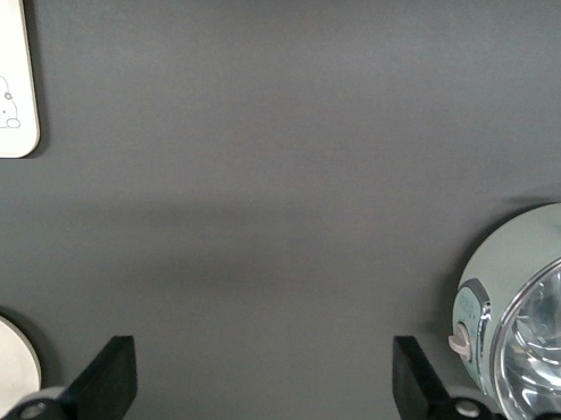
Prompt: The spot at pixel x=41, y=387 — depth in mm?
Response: 642

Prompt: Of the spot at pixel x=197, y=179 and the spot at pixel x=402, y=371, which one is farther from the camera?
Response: spot at pixel x=197, y=179

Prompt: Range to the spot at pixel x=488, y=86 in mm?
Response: 475

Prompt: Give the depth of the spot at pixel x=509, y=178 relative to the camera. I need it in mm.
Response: 498

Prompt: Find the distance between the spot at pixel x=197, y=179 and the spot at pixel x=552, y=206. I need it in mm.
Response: 405

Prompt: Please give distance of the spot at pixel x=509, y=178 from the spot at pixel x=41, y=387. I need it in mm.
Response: 691

